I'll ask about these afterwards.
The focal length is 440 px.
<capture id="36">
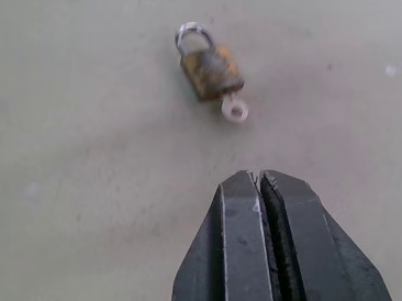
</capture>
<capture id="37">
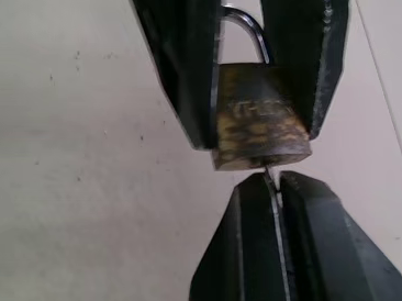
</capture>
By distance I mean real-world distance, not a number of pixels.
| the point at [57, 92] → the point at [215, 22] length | 10.2cm |
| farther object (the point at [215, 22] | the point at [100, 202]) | the point at [100, 202] |
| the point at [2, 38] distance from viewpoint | 16.5cm |
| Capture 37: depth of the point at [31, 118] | 16.0cm |
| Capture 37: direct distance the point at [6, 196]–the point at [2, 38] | 6.1cm |
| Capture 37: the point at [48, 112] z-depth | 16.4cm |
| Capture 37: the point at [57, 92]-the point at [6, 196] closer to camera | the point at [6, 196] |
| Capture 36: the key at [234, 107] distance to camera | 21.5cm |
